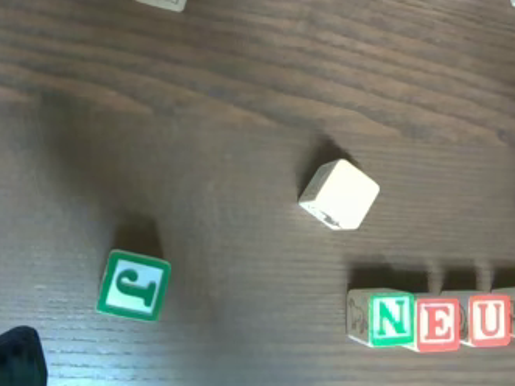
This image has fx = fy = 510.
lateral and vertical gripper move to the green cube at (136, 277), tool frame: 7.3 centimeters left; 8.1 centimeters down.
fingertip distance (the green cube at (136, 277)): 17.0 centimeters.
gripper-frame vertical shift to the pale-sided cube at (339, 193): 6.2 centimeters down.
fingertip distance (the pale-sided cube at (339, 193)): 19.6 centimeters.
